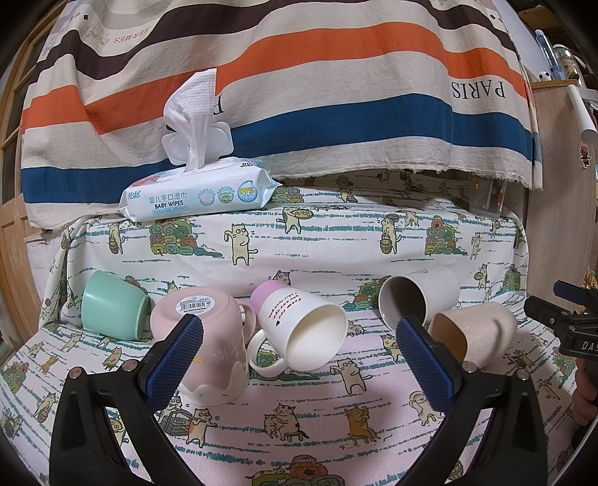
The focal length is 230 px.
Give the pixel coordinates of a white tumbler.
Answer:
(419, 299)

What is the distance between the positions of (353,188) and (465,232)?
8.77 inches

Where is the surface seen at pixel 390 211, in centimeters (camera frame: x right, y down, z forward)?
(13.3, -5.5, 30.8)

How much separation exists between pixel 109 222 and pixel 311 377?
0.350 metres

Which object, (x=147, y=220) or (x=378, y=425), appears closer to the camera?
(x=378, y=425)

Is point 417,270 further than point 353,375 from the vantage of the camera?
Yes

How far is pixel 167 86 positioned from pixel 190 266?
276 millimetres

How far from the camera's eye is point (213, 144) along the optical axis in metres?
0.291

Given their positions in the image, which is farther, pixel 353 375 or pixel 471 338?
pixel 353 375

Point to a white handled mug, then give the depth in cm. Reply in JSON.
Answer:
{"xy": [303, 333], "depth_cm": 27.0}

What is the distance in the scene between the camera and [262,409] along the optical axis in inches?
6.66

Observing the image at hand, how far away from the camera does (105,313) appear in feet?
0.712

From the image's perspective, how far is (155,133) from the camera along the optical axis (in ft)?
0.908

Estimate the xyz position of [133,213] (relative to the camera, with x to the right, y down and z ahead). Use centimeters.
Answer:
(-21.6, -4.8, 24.2)

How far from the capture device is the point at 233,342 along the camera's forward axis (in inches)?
6.66

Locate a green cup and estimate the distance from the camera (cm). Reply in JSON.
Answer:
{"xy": [112, 305], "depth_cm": 22.5}

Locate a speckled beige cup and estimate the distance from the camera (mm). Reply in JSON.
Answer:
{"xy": [475, 333], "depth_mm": 161}

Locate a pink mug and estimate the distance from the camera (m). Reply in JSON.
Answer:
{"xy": [209, 340], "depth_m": 0.153}

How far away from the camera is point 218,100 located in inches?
11.18

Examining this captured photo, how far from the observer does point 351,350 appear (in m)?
0.249

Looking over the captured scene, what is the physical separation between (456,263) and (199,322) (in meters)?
0.395

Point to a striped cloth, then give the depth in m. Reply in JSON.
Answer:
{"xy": [299, 94], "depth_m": 0.283}

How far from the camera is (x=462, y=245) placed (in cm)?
32.0
